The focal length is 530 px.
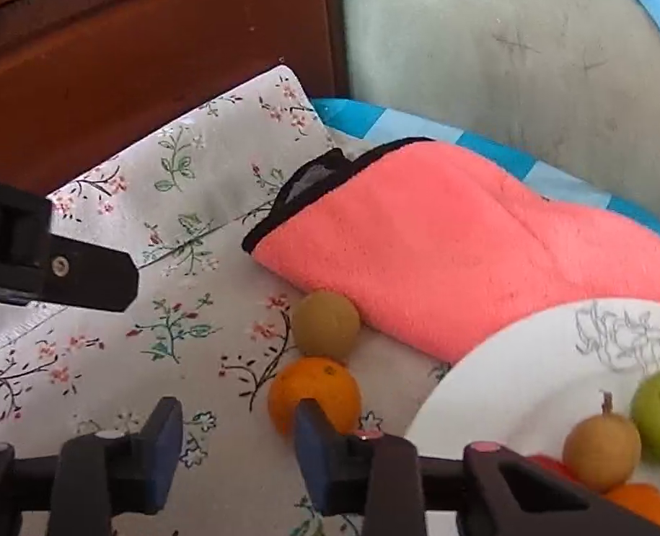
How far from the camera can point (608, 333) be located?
0.644 ft

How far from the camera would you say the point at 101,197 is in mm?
266

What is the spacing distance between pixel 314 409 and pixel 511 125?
29.0cm

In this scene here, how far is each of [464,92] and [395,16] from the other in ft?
0.245

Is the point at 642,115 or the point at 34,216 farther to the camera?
the point at 642,115

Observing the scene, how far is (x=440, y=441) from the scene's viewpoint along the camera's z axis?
0.168 meters

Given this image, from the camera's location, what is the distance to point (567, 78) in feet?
0.971

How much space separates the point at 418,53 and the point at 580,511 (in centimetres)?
35.8

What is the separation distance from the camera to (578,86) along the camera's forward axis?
0.960ft

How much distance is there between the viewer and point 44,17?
0.224 m

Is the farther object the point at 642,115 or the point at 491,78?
the point at 491,78

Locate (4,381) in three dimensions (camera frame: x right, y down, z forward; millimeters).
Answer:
(-151, 54, 214)

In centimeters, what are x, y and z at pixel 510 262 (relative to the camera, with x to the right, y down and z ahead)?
(7.7, -0.3, 21.9)

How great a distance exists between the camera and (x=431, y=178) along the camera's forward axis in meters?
0.250

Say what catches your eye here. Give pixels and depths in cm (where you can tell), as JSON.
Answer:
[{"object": "orange", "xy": [313, 392]}, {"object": "plate", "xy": [495, 377], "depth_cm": 18.6}, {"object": "towel", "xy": [459, 246], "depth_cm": 22.6}, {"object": "floral cloth", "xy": [70, 332], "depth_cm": 23.6}]

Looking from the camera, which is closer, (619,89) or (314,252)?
(314,252)

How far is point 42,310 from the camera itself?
0.246 meters

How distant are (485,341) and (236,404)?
0.321 ft
